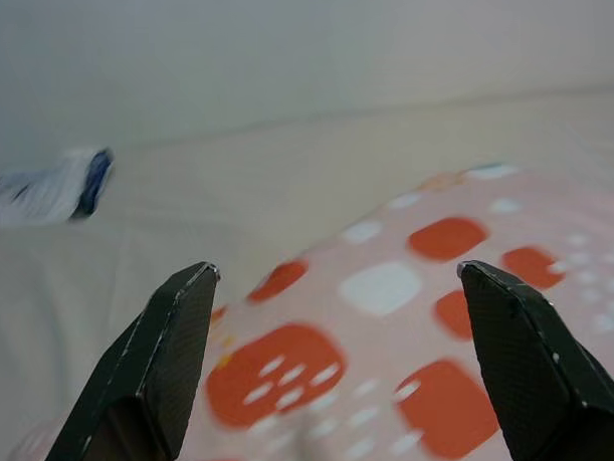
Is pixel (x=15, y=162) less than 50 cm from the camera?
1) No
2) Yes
1

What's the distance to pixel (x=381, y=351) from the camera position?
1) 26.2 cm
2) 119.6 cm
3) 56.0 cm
1

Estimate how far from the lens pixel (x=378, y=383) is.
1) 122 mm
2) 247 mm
2

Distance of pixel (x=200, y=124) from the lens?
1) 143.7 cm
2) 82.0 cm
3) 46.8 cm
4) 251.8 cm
2

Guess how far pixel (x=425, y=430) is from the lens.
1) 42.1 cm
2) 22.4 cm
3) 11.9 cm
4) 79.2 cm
2

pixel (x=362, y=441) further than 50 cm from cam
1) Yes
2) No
2

